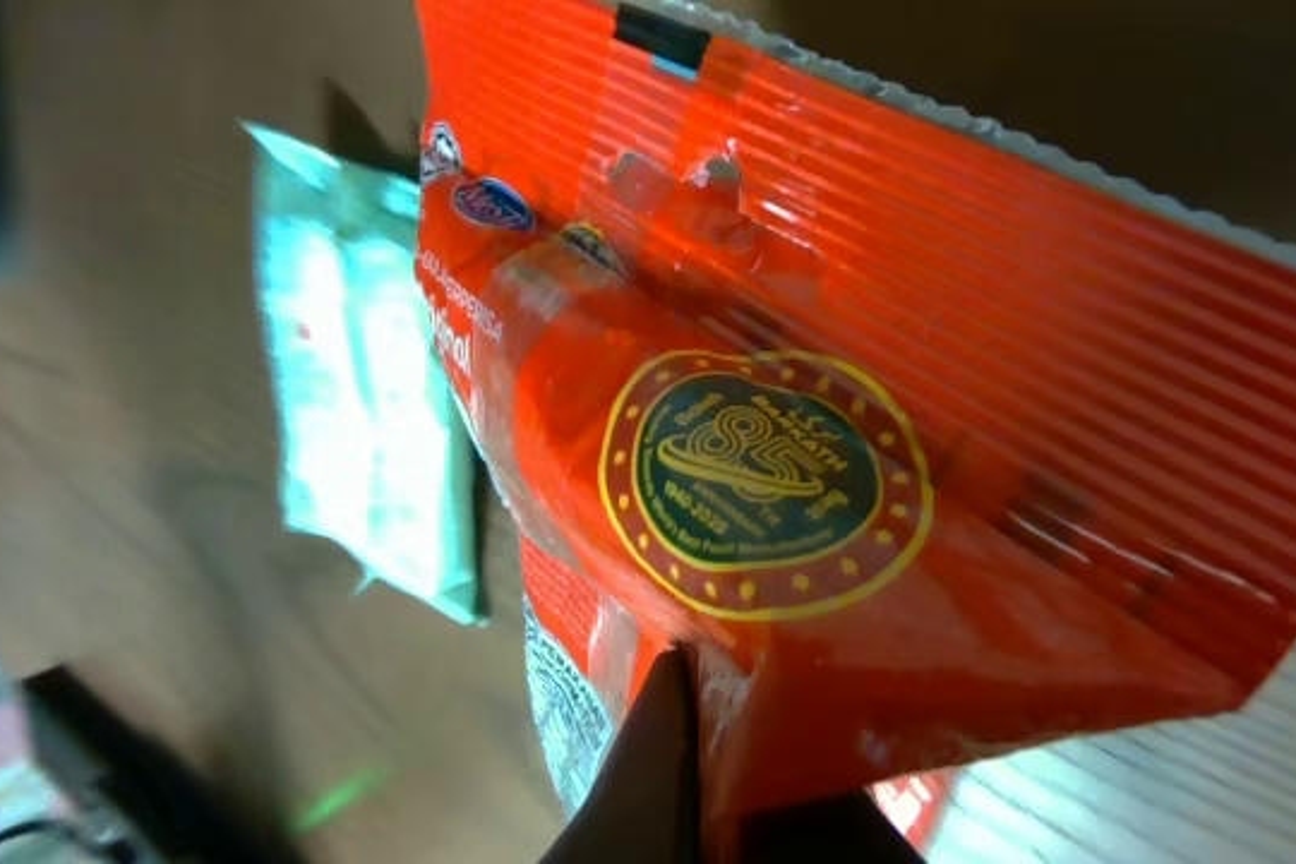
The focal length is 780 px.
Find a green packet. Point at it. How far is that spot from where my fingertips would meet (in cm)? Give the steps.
Where the fingertips would meet: pixel (704, 715), depth ≈ 9.5 cm
Green packet: pixel (373, 433), depth ≈ 21.0 cm
Ahead = object depth − fingertip depth = 21.0 − 9.5 = 11.5 cm
Right of the fingertips ≈ -9.0 cm
Down from the fingertips ≈ -3.4 cm
Straight-line distance = √(ahead² + right² + down²) = √(11.5² + (-9.0)² + (-3.4)²) = 15.0 cm
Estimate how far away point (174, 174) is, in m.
0.272
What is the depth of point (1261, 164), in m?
0.118
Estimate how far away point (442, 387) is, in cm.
19.2
